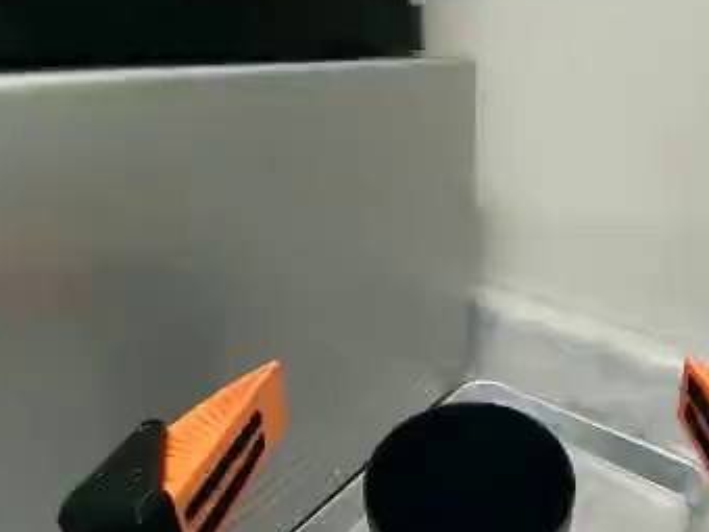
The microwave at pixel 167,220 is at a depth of 24.2 cm.
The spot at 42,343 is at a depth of 22.2 cm.
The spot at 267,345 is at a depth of 29.8 cm.
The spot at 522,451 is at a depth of 22.8 cm.
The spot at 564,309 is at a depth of 45.1 cm.
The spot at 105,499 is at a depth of 11.7 cm.
